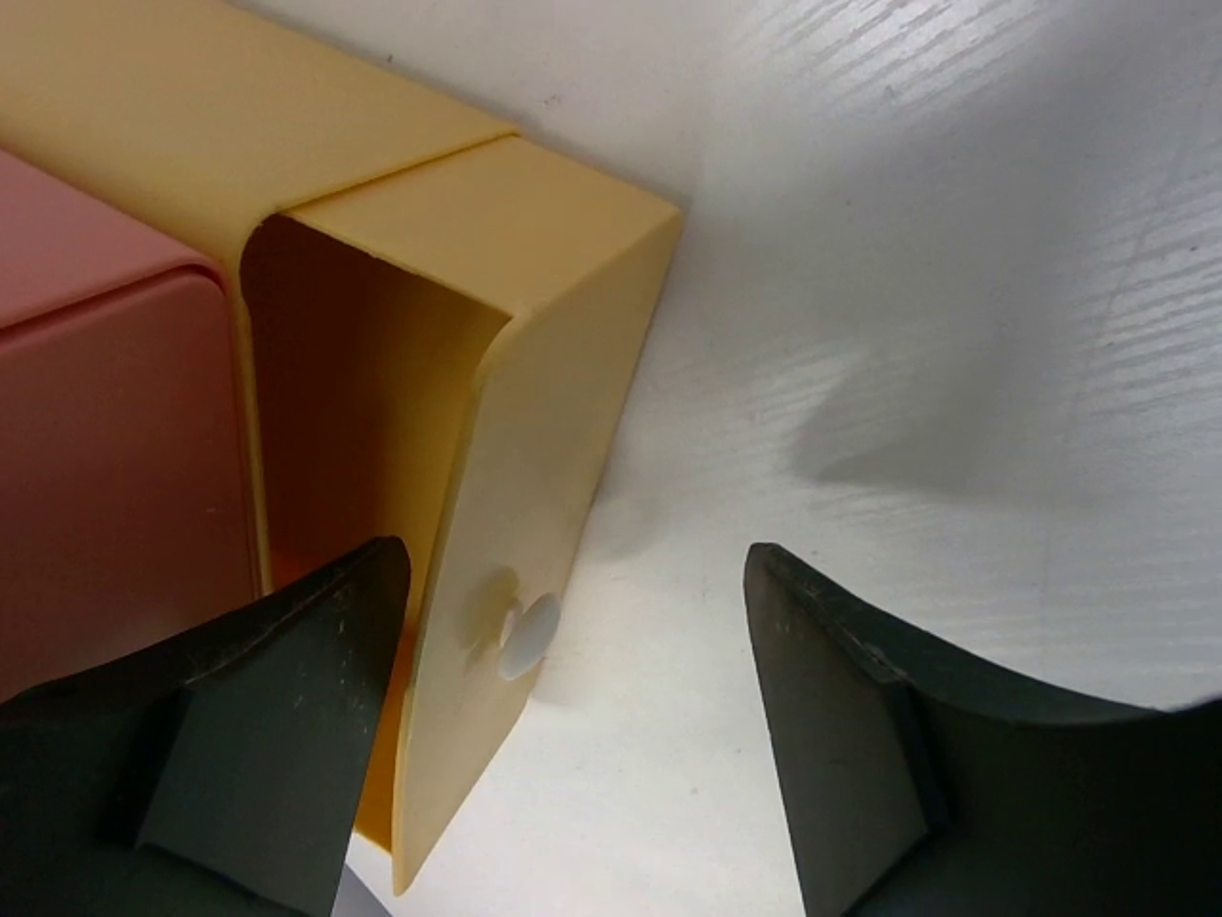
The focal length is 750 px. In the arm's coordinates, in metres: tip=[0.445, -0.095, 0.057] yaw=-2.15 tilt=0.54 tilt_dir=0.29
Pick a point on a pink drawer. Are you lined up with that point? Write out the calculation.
Pink drawer: pixel (115, 440)
Going straight down, the gripper lands at: (643, 470)
Error right in the image: about -0.028 m
Error up in the image: about 0.051 m
Image right, in the arm's axes = (cos(yaw), sin(yaw)) = (cos(-2.15), sin(-2.15)) = (-0.547, -0.837)
Image up, in the arm's axes = (-sin(yaw), cos(yaw)) = (0.837, -0.547)
Move = error right * image right + error up * image up = -0.028 * (-0.547, -0.837) + 0.051 * (0.837, -0.547) = (0.058, -0.004) m
Goal = tip + move = (0.445, -0.095) + (0.058, -0.004) = (0.503, -0.099) m
Length of the move = sqrt(0.058^2 + (-0.004)^2) = 0.058 m
Lined up (within 0.02 m)? 0.058 >= 0.02, so no
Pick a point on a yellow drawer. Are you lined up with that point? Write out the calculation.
Yellow drawer: pixel (516, 440)
Going straight down, the gripper lands at: (643, 470)
Error right in the image: about 0.002 m
Error up in the image: about 0.039 m
Image right, in the arm's axes = (cos(yaw), sin(yaw)) = (cos(-2.15), sin(-2.15)) = (-0.547, -0.837)
Image up, in the arm's axes = (-sin(yaw), cos(yaw)) = (0.837, -0.547)
Move = error right * image right + error up * image up = 0.002 * (-0.547, -0.837) + 0.039 * (0.837, -0.547) = (0.032, -0.023) m
Goal = tip + move = (0.445, -0.095) + (0.032, -0.023) = (0.477, -0.118) m
Length of the move = sqrt(0.032^2 + (-0.023)^2) = 0.039 m
Lined up (within 0.02 m)? 0.039 >= 0.02, so no
